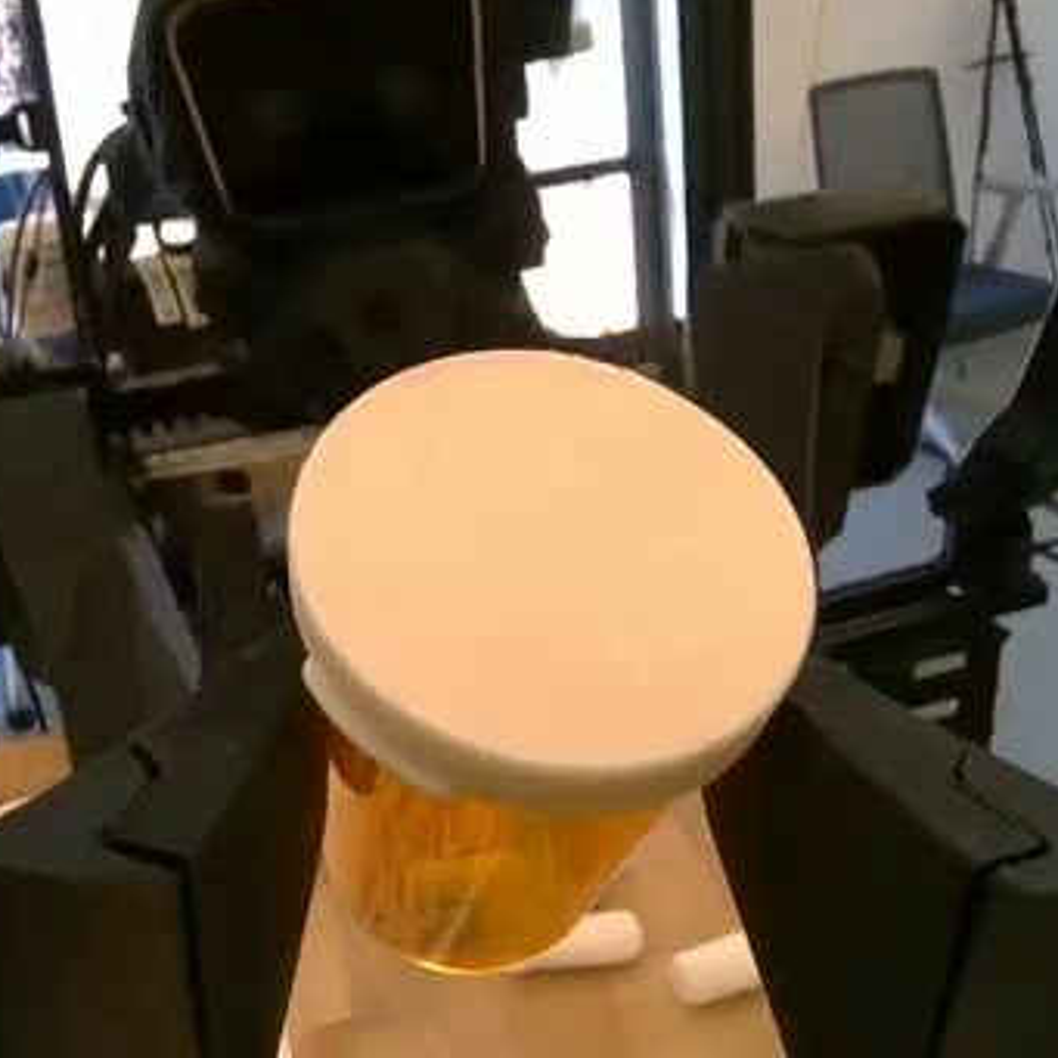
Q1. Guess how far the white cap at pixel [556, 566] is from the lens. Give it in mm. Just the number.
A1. 86

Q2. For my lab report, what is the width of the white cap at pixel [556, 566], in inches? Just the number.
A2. 1.8

